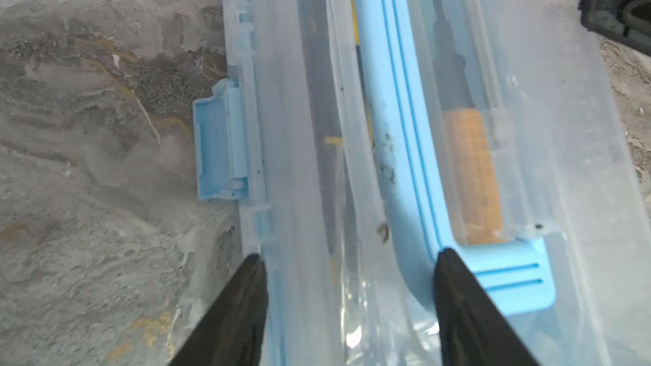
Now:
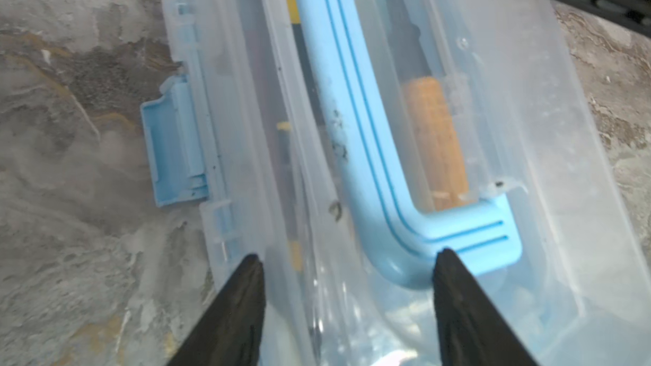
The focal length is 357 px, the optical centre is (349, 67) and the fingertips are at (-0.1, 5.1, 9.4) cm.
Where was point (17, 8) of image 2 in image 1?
[92, 14]
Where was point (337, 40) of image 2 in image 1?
[394, 66]
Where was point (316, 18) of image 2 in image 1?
[375, 43]
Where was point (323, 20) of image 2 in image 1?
[382, 46]
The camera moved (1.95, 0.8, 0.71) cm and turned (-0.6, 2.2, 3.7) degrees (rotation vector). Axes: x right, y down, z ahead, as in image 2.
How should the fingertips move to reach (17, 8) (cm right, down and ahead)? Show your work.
In image 1: (92, 14)
Lens distortion: small
Corrected for the turn = (92, 14) rotated by (0.6, -2.2, -3.7) degrees = (67, 26)
Parallax in x = 67 − 17 = 50 px
Pixels from centre = 67 − 349 = -282 px
Depth = (focal length × move right − pixels from centre × move ahead) ÷ parallax = (357 × 1.95 − (-282) × 0.71) ÷ 50 = (696.15 − (-200.22)) ÷ 50 = 896.37 ÷ 50 = 17.9 cm
Right of the camera ≈ -16.7 cm
Down from the camera ≈ -2.8 cm
From the fingertips = (right, down, depth) − fingertips = (-16.7, -2.8, 17.9) − (-0.1, 5.1, 9.4) = (-16.6, -7.9, 8.5) cm
Between the fingers? no
